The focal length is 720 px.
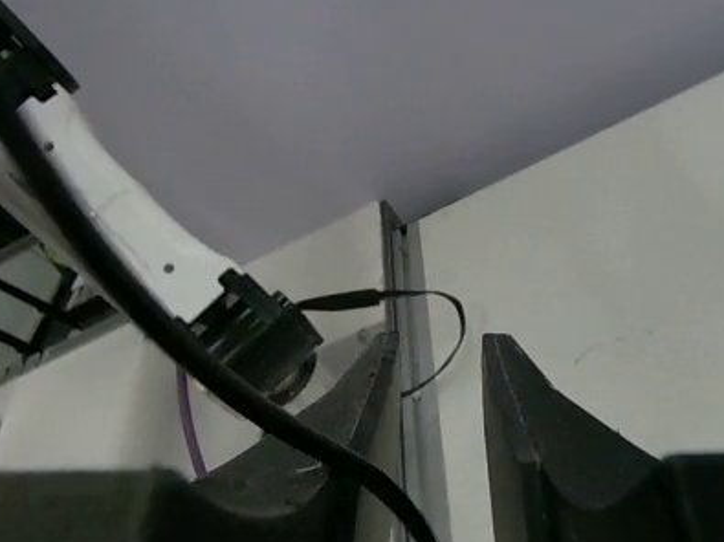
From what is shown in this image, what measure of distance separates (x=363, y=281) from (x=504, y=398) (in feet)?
1.96

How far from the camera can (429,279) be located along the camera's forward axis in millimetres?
677

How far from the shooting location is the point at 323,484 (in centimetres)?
7.7

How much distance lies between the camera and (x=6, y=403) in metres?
0.97

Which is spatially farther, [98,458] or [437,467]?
[98,458]

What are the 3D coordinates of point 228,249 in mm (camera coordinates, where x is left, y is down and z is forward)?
(149, -25, 841)

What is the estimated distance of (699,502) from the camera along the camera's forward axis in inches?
1.47

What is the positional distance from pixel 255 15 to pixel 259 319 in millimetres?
317

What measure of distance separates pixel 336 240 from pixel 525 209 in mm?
218

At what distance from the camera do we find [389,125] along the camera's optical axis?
732 millimetres

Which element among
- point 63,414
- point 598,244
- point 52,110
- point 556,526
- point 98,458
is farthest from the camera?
point 63,414

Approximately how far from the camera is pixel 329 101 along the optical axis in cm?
71.6

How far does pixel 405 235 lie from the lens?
784mm

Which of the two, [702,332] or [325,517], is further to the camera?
[702,332]

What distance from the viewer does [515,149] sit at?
74.5 cm

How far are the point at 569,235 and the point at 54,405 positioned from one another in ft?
2.09

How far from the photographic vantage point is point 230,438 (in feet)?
2.20

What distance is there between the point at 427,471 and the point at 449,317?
0.15 m

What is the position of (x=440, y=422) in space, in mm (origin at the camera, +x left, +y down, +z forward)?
(-60, 114, 547)

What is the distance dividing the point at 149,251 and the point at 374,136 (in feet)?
1.04

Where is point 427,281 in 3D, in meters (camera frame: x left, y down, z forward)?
(-0.063, 0.009, 0.675)

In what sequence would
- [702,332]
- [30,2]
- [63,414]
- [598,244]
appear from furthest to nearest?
[63,414], [30,2], [598,244], [702,332]

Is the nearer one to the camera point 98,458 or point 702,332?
point 702,332
